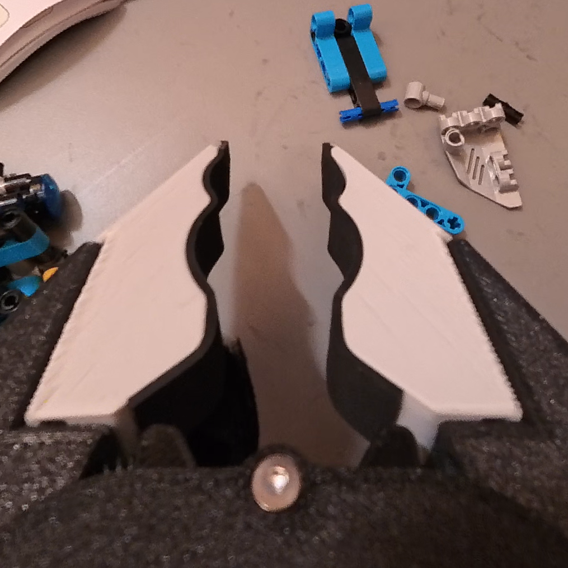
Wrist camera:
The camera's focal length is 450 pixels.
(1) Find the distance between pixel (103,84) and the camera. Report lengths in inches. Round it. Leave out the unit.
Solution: 7
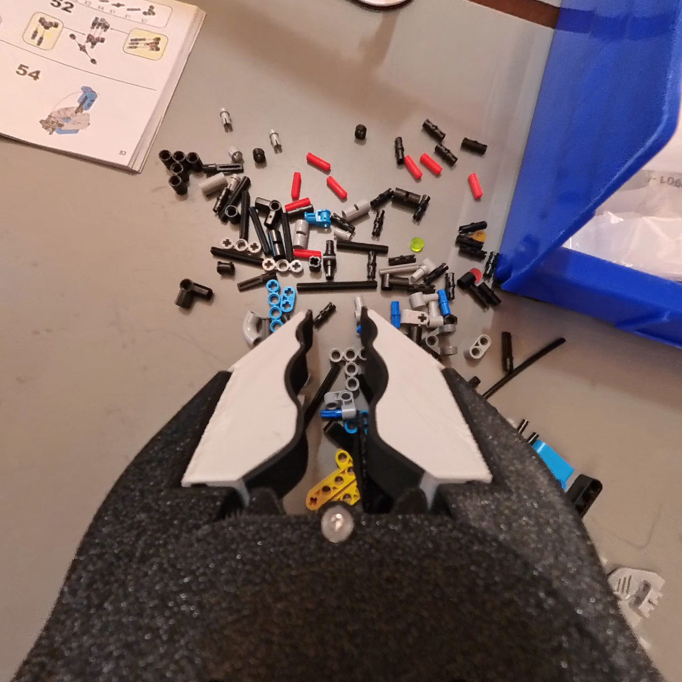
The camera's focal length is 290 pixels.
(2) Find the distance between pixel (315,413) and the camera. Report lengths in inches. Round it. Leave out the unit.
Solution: 6
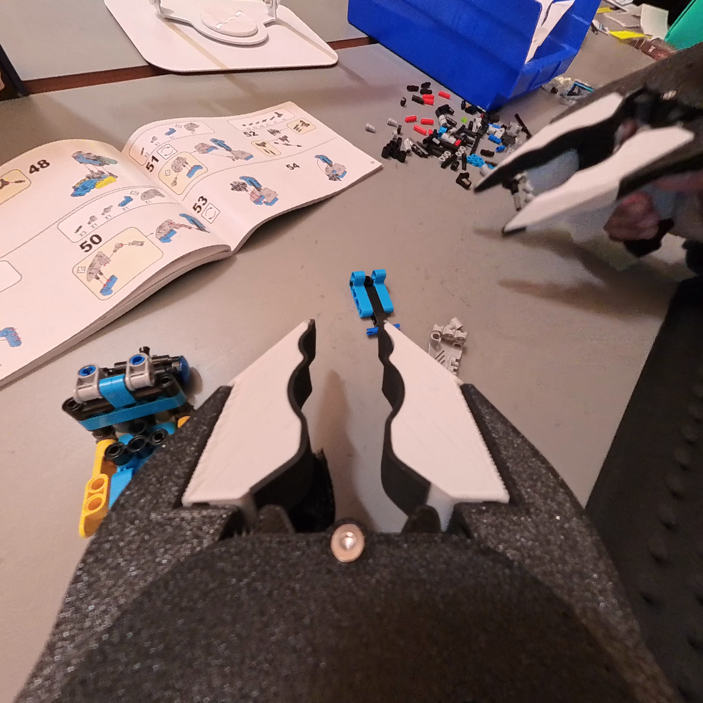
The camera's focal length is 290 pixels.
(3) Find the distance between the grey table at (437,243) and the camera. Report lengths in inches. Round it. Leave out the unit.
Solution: 10
